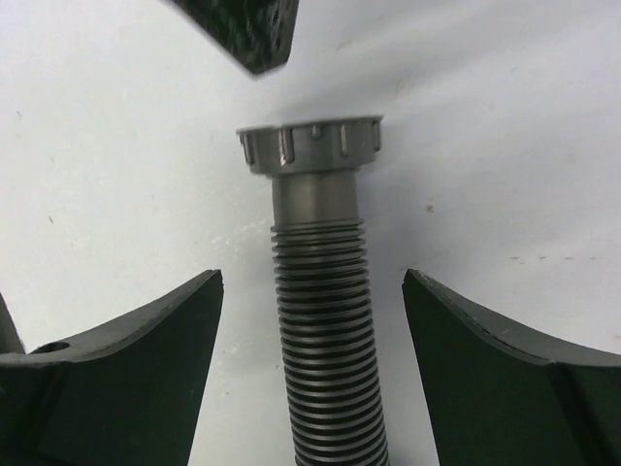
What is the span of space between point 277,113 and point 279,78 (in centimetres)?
2.1

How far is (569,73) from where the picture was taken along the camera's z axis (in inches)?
8.83

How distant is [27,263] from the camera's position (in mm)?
227

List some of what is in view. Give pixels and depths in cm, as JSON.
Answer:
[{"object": "collar", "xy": [310, 146], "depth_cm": 15.3}, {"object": "hose", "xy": [325, 369], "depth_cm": 16.0}]

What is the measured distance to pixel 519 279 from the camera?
0.23 m

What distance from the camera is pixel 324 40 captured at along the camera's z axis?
0.734ft

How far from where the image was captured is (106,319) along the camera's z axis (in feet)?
0.75

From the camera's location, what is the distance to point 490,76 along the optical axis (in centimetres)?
22.5

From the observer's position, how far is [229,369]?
9.05 inches

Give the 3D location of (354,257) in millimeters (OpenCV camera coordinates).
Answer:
(18, 9, 162)

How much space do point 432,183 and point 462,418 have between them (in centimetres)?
16.0

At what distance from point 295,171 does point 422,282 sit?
0.220 ft

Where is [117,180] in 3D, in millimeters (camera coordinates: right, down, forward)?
(-117, -34, 226)

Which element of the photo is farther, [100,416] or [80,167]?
[80,167]

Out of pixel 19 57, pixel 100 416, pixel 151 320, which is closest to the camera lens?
pixel 100 416

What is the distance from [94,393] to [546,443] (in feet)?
0.25

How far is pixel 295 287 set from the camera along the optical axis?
0.531 feet

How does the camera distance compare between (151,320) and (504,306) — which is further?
(504,306)
